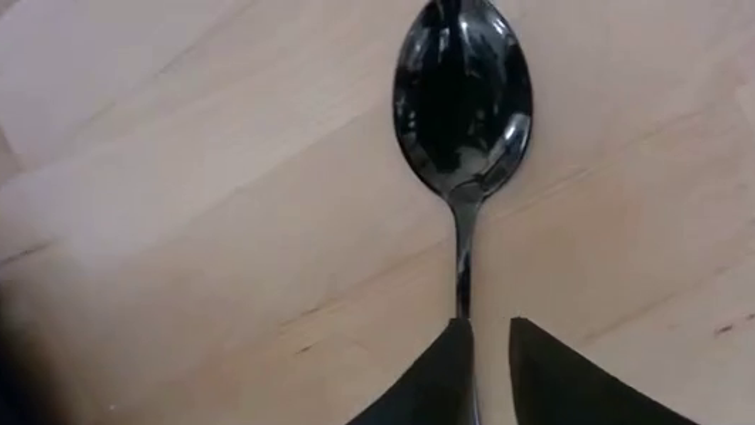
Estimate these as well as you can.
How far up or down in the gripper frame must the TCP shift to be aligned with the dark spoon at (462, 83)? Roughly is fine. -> Up: 0.06 m.
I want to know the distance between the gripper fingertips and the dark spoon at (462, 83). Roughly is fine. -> Roughly 0.07 m.
